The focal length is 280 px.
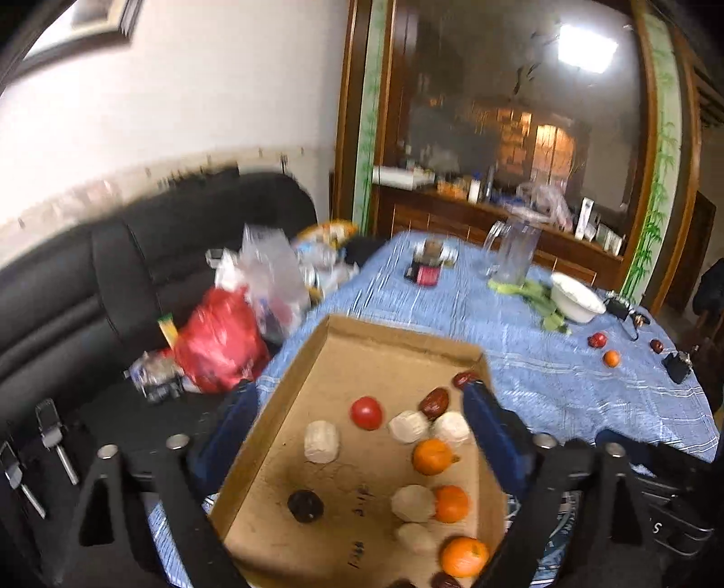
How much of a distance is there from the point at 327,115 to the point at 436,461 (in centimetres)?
181.2

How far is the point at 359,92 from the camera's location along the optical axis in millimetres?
1242

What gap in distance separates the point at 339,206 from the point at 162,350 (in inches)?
46.66

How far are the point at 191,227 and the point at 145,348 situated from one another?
1.485 feet

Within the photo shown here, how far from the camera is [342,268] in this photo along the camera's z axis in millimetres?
1096

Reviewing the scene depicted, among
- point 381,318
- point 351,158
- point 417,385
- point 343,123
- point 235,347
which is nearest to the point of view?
point 417,385

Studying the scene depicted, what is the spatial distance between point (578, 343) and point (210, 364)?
78.7 cm

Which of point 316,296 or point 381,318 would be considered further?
point 316,296

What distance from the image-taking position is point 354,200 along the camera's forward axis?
1.592 metres

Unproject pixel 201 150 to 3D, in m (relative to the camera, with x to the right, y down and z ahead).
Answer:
(-0.696, -0.634, 0.956)

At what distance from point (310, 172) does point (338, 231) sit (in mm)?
521

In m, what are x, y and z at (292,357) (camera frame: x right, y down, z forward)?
(-0.085, 0.077, 0.327)

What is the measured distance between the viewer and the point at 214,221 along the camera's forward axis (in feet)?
3.055

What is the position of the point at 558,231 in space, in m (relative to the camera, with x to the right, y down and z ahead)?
(0.766, -0.251, 0.876)

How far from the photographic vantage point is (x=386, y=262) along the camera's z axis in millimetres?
590

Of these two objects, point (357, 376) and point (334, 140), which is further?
point (334, 140)

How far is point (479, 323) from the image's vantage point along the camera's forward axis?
0.421 metres

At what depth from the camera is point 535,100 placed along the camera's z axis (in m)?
0.829

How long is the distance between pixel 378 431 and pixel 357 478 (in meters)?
0.055

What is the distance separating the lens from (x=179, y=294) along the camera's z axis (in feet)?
2.618

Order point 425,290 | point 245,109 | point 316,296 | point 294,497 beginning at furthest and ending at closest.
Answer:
point 245,109
point 316,296
point 425,290
point 294,497

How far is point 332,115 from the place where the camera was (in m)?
1.514

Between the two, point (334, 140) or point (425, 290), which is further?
point (334, 140)
